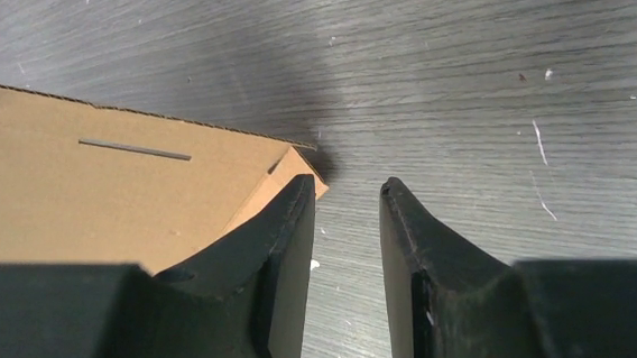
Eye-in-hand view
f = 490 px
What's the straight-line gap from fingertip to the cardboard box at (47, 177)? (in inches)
5.9 inches
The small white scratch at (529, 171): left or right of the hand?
Right
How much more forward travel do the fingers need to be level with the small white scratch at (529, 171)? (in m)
0.019 metres
